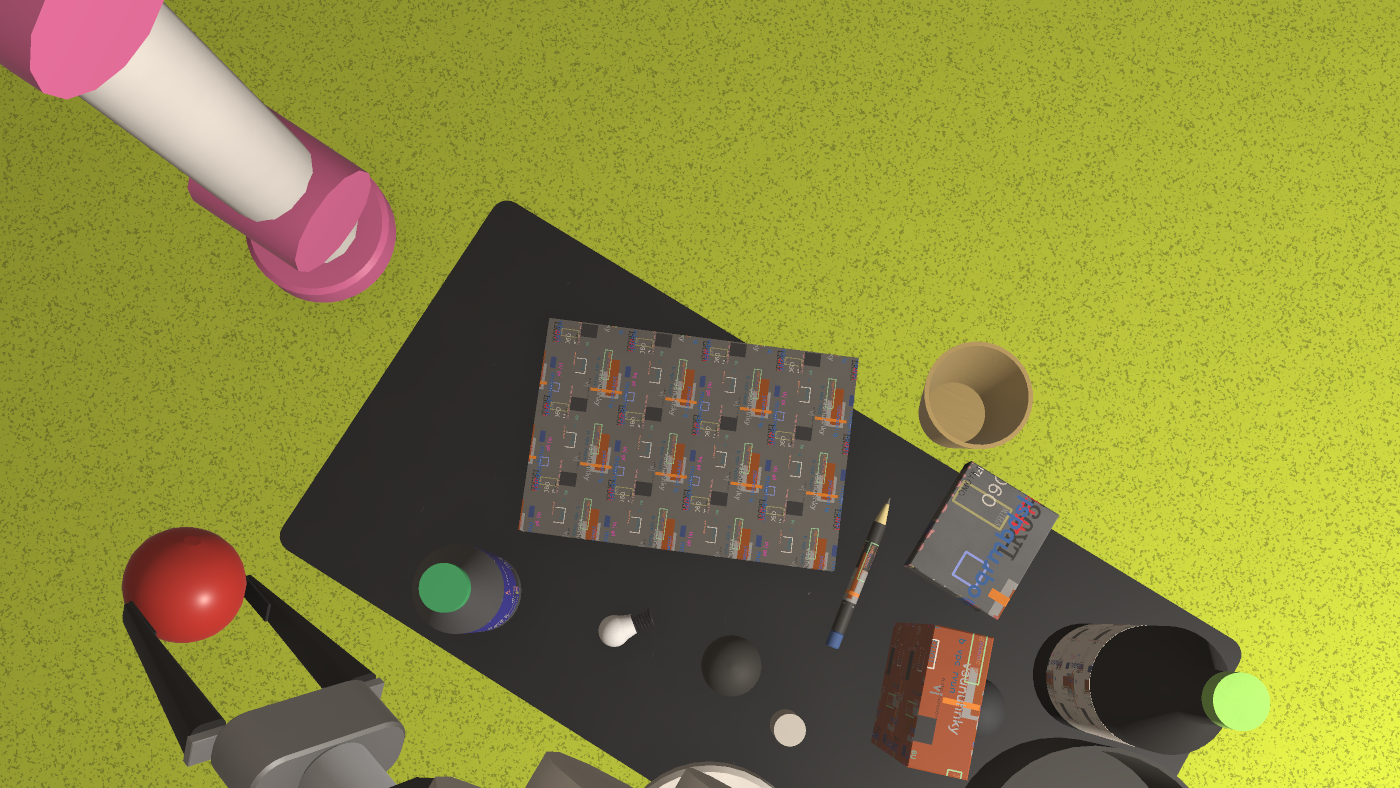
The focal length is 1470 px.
<question>What distance separates the cylinder located at [787, 727] from the camera? No need to be exact.</question>
<answer>101 centimeters</answer>
<question>If you measured straight from the cylinder located at [787, 727] to the bottle located at [465, 590] with a ruler, what would you get? No need to be exact.</question>
<answer>26 centimeters</answer>
<question>Check: the bottle located at [465, 590] nearer than 200 centimeters to camera?</question>
<answer>Yes</answer>
<question>Let me know whether the box located at [932, 697] is farther from the camera than 140 centimeters.</question>
<answer>No</answer>
<question>Can you measure the spot at pixel [64, 102] to the box located at [932, 697]? No need to be exact.</question>
<answer>78 centimeters</answer>
<question>From where the camera is, is the spot at pixel [834, 404] the more distant one compared to the spot at pixel [291, 194]?</question>
<answer>Yes</answer>
